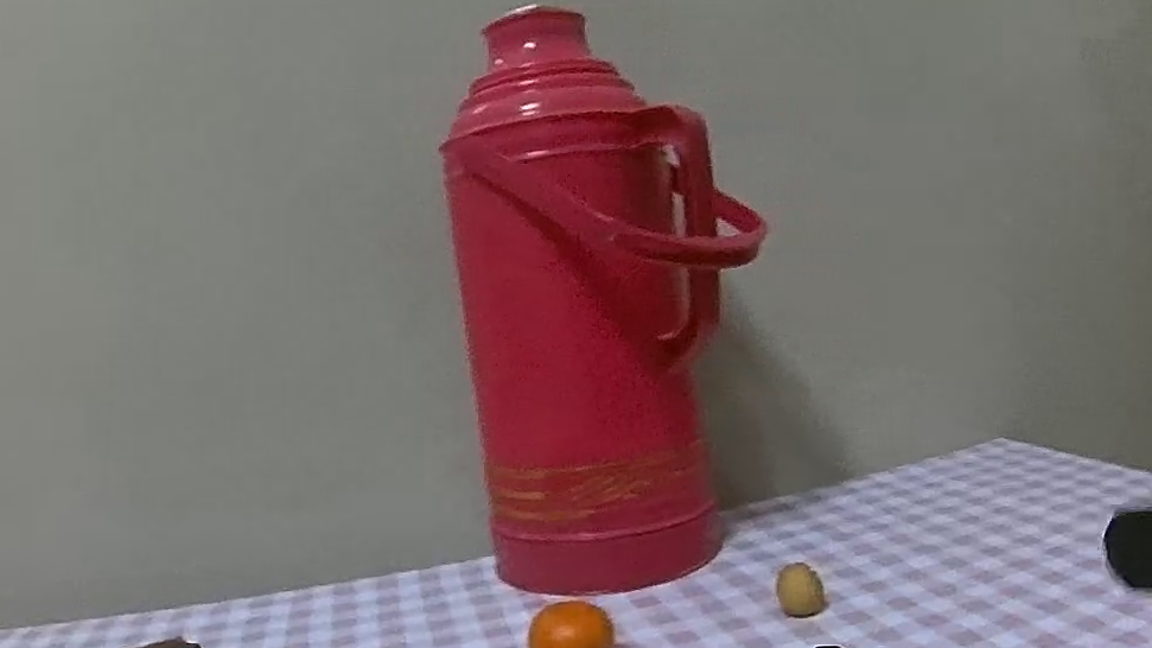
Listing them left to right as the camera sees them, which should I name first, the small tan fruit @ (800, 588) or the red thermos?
The red thermos
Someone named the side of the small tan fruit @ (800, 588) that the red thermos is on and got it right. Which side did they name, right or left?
Left
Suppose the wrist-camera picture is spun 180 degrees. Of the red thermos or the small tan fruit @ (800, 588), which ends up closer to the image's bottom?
The red thermos
